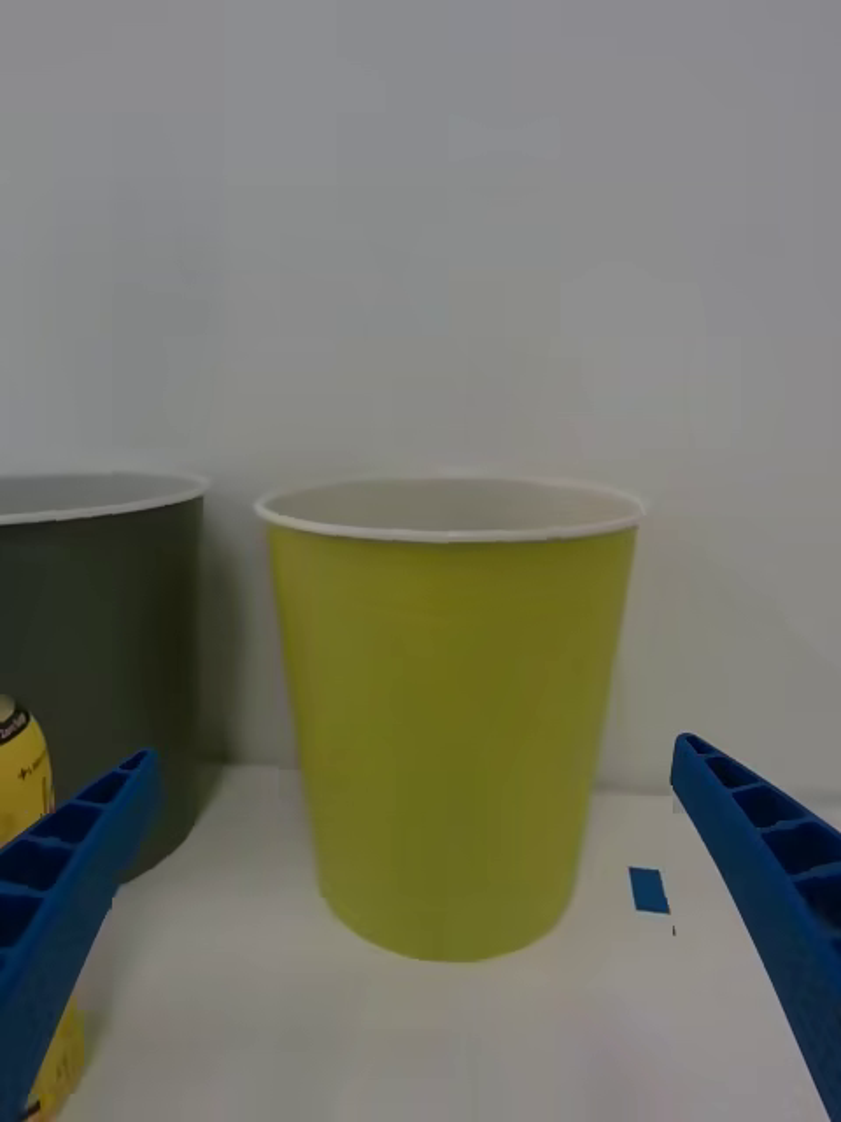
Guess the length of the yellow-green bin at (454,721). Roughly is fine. 11 inches
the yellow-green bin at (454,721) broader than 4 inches Yep
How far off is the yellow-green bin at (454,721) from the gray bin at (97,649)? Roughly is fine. 8 inches
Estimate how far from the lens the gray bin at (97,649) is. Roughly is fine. 14 inches
